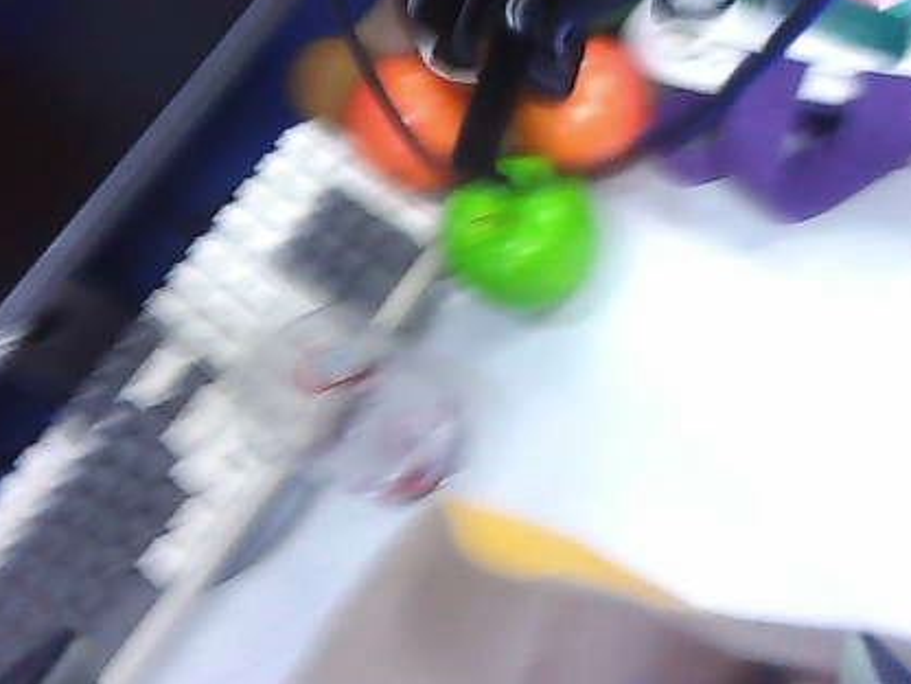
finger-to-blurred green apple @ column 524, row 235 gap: 39.6 cm.
